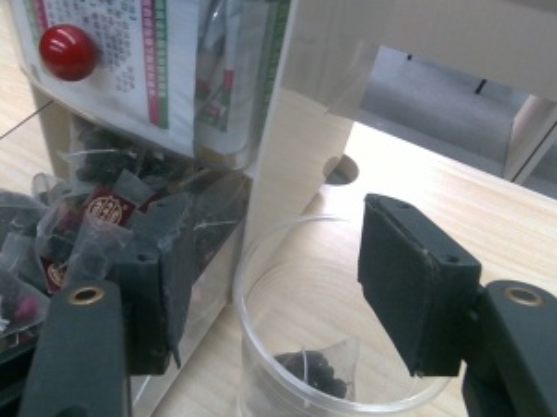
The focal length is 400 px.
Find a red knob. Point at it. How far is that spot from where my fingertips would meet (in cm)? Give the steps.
Where the fingertips would meet: at (272, 218), depth ~ 11.2 cm
Red knob: at (67, 47), depth ~ 12.3 cm
Ahead = object depth - fingertip depth = 12.3 - 11.2 = 1.1 cm
Right of the fingertips ~ -6.2 cm
Down from the fingertips ~ -5.2 cm
Total distance = sqrt(ahead**2 + right**2 + down**2) = sqrt(1.1**2 + (-6.2)**2 + (-5.2)**2) = 8.2 cm
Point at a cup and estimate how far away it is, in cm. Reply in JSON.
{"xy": [323, 368], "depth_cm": 16.5}
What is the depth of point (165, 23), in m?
0.12
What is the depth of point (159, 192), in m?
0.20
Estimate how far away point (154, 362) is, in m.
0.08
